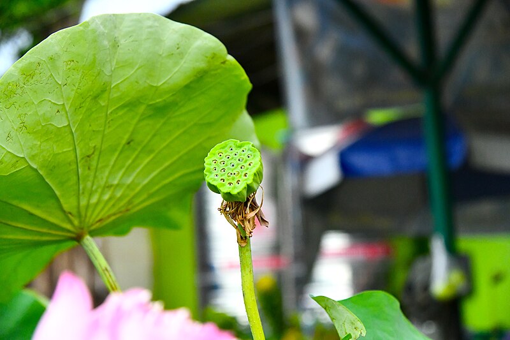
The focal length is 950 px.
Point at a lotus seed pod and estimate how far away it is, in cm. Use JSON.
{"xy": [233, 170], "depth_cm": 94.2}
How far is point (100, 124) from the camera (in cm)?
110.5
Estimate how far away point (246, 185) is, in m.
0.930
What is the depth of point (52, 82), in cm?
104.6
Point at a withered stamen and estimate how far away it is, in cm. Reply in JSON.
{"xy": [244, 215], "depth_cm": 94.6}
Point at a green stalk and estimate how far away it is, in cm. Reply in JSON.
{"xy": [100, 263], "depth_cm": 116.8}
